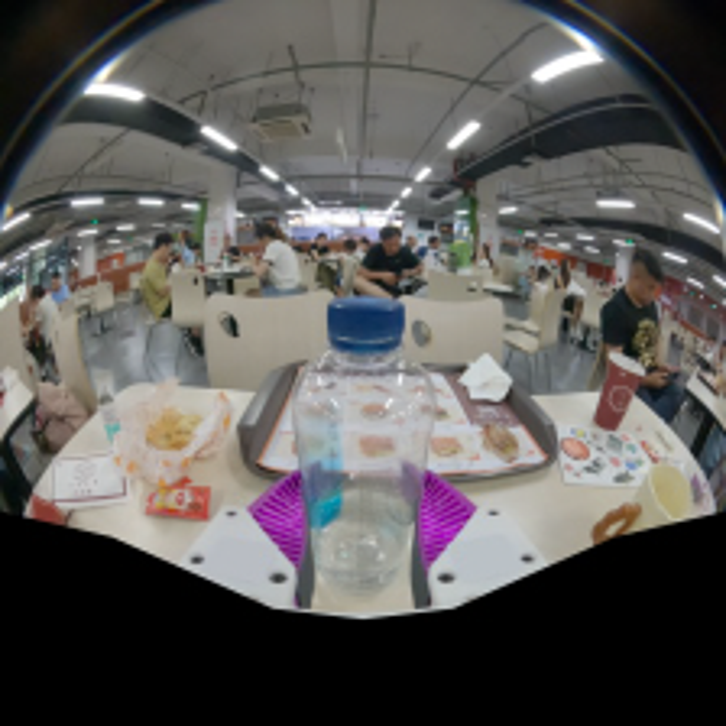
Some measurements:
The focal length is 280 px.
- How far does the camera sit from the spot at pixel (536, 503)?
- That's 0.24 m.
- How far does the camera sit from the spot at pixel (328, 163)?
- That's 5.46 m.
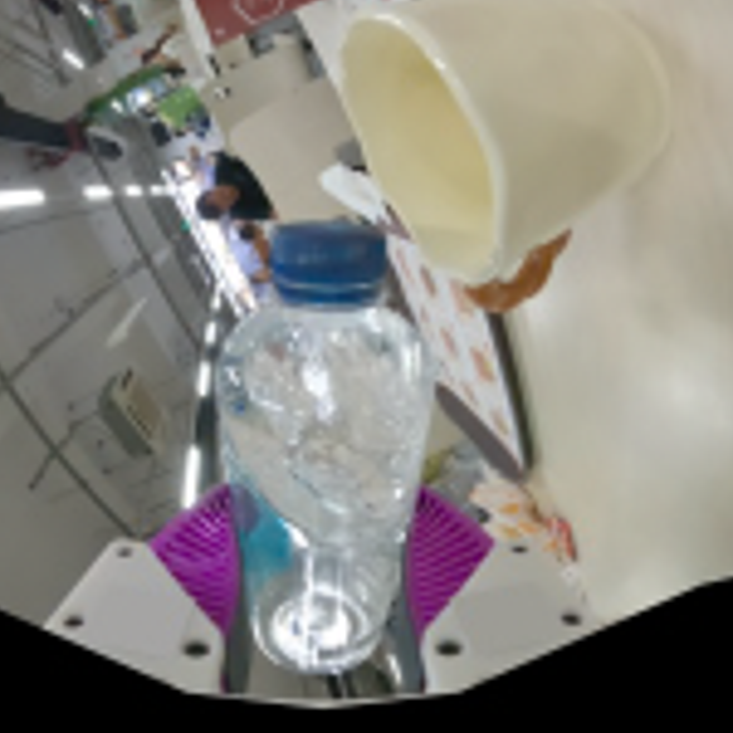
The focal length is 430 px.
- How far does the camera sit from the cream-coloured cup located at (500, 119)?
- That's 0.08 m.
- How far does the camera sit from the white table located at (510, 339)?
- That's 0.37 m.
